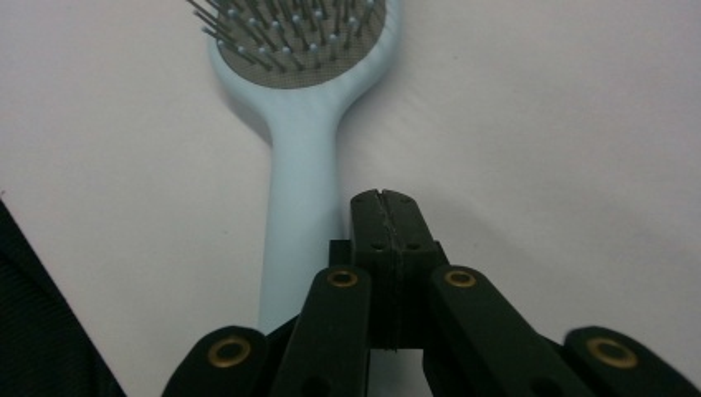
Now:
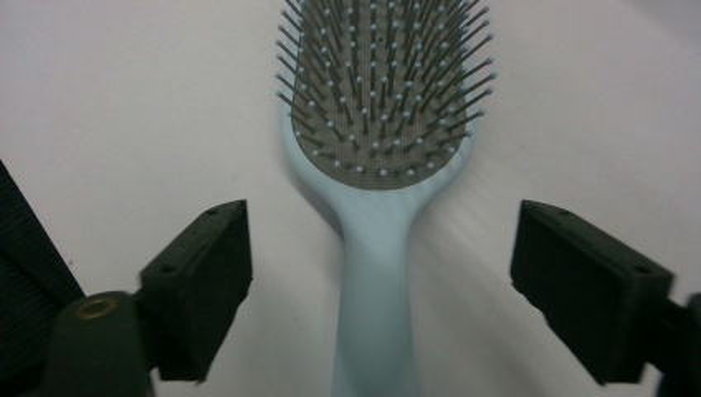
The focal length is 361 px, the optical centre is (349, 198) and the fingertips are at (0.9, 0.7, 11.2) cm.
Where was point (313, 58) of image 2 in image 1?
out of view
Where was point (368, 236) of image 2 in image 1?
[290, 135]
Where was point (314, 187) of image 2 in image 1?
[239, 95]
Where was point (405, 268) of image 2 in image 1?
[333, 160]
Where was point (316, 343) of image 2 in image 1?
[246, 251]
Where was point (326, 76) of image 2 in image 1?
out of view
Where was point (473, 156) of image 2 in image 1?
[403, 65]
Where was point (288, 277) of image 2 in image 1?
[219, 192]
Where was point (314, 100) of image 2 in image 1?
[233, 9]
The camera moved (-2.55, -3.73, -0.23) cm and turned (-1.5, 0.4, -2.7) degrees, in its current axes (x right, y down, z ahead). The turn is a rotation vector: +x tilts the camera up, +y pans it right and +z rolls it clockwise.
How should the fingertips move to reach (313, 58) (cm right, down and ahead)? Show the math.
In image 1: out of view, so can't triangulate
Estimated depth ~ 13.7 cm
Right of the camera = (x - centre x) * depth / focal length = (313 - 349) * 13.7 / 361 = -1.4 cm
Down from the camera = (y - centre y) * depth / focal length = (58 - 198) * 13.7 / 361 = -5.3 cm
Offset = (right, down, depth) - fingertips = (-1.4, -5.3, 13.7) - (0.9, 0.7, 11.2) = (-2.3, -6.0, 2.5) cm
If I closed now, would that point be between the fingertips? no
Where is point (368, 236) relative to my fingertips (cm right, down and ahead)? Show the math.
In image 1: (290, 135)
Lens distortion: small
Without the rotation = (290, 135) rotated by (1.5, -0.4, 2.7) degrees = (290, 122)
Shift in y = 122 - 236 = -114 px
Pixels from centre = 122 - 198 = -76 px
Depth = (focal length * move down - pixels from centre * move ahead) / shift = (361 * (-3.73) - (-76) * (-0.23)) / (-114) = (-1346.53 - 17.48) / (-114) = -1364.01 / (-114) = 12.0 cm
Right of the camera = (x - centre x) * depth / focal length = (368 - 349) * 12.0 / 361 = 0.6 cm
Down from the camera = (y - centre y) * depth / focal length = (236 - 198) * 12.0 / 361 = 1.3 cm
Offset = (right, down, depth) - fingertips = (0.6, 1.3, 12.0) - (0.9, 0.7, 11.2) = (-0.3, 0.6, 0.8) cm
If I closed now, would that point be between the fingertips? maybe
